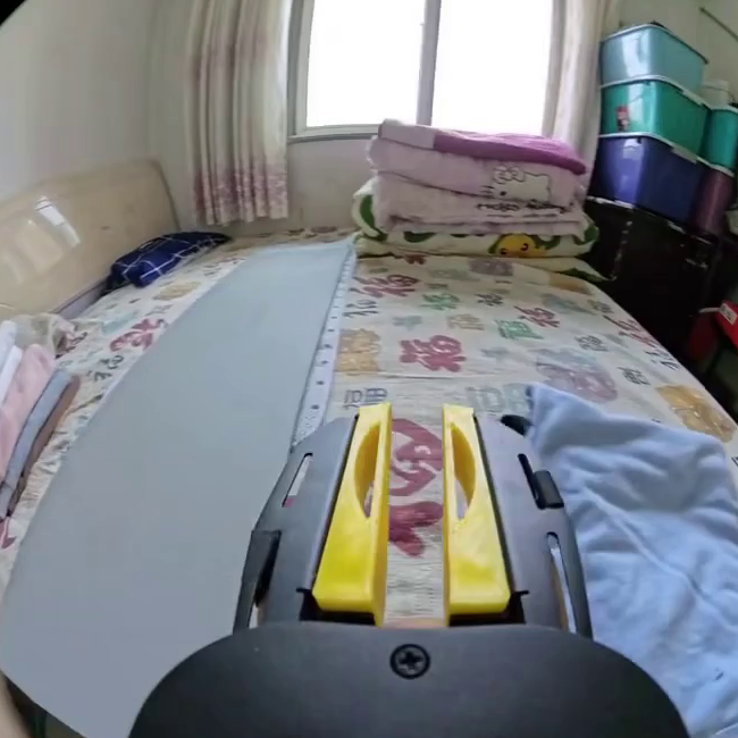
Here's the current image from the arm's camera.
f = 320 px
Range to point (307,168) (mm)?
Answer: around 1769 mm
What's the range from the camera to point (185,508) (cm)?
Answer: around 38.2 cm
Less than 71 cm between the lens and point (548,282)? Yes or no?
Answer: no
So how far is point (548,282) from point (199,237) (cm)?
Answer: around 191.1 cm
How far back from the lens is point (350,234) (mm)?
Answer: around 1771 mm
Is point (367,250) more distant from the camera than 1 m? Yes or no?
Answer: yes
